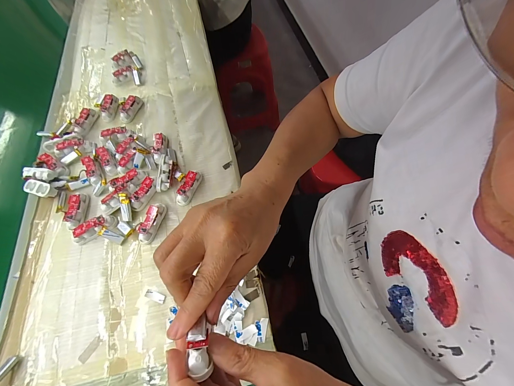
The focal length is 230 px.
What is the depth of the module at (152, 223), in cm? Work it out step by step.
Edges: (160, 203), (141, 242)
True span ~ 6.5 cm
Span in the image = sqrt((160 - 141)**2 + (242 - 203)**2) = 43 px
Distance from the camera = focal length * true span / span in the image = 230 * 6.5 / 43 = 34.8 cm
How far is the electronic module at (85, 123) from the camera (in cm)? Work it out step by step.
Edges: (92, 108), (76, 133)
True span ~ 5.6 cm
Span in the image = sqrt((92 - 76)**2 + (133 - 108)**2) = 30 px
Distance from the camera = focal length * true span / span in the image = 230 * 5.6 / 30 = 42.9 cm
